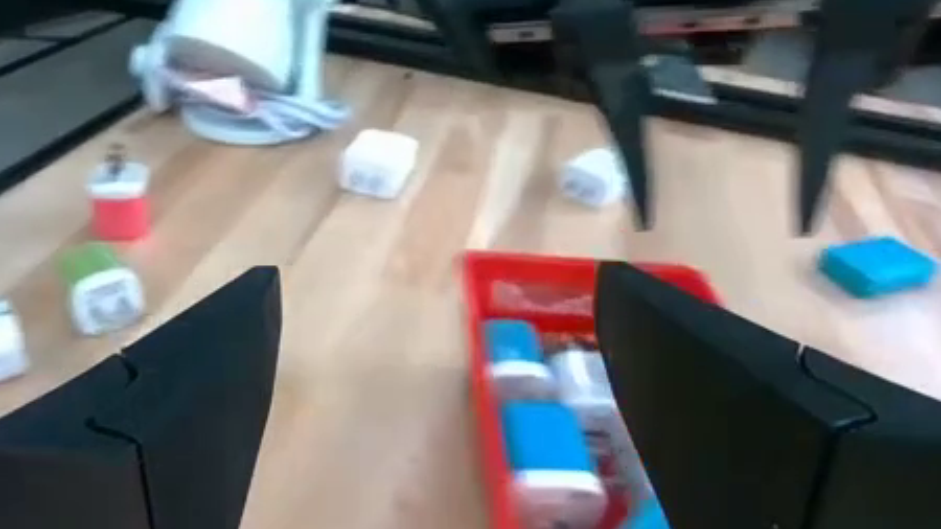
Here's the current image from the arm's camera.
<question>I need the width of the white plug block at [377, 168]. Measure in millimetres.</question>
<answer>I'd put it at 47 millimetres.</answer>
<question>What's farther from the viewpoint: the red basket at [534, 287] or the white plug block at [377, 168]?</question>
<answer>The white plug block is more distant.</answer>
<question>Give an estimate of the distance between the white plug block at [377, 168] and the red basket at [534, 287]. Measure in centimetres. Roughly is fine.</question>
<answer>They're about 16 centimetres apart.</answer>
